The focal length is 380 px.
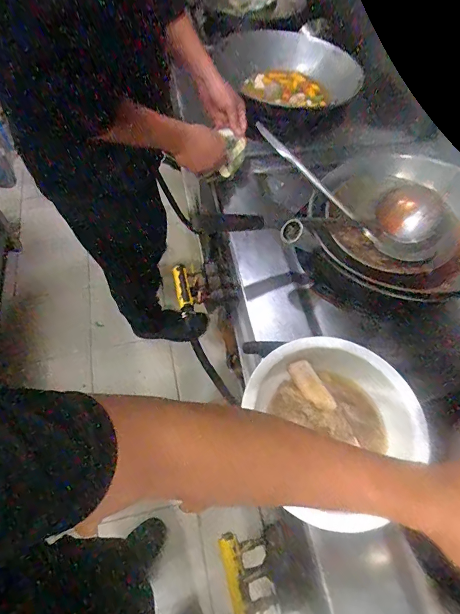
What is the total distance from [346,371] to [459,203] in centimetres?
43.9

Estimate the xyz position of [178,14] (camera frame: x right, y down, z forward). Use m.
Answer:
(-0.090, -0.515, 0.673)

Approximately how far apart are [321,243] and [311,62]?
24.86 inches

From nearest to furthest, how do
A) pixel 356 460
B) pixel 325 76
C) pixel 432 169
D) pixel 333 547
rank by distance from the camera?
pixel 356 460 → pixel 333 547 → pixel 432 169 → pixel 325 76

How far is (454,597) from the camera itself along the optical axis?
508 millimetres

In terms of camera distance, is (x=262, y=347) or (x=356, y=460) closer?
(x=356, y=460)

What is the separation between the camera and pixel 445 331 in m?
0.660

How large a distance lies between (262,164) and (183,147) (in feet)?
0.681

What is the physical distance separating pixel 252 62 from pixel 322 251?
26.79 inches

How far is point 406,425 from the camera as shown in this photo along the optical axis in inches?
20.81

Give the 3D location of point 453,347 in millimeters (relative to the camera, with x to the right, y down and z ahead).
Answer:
(379, 69, 648)

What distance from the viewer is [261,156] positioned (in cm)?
82.6

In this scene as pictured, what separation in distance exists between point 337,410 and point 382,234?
401 millimetres

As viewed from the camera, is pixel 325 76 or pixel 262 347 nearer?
pixel 262 347

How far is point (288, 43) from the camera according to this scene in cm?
101.0

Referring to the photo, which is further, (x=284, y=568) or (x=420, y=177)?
(x=420, y=177)

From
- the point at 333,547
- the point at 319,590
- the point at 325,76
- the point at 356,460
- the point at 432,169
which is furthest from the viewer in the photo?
the point at 325,76

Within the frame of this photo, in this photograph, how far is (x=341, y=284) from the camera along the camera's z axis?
2.253 feet

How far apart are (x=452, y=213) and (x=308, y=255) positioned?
308 mm

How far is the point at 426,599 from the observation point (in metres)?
0.521

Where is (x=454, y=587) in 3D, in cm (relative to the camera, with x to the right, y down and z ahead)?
(30.1, 37.6, 51.3)

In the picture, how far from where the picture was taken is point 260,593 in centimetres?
52.3

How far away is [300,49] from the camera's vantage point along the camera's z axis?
3.297 feet
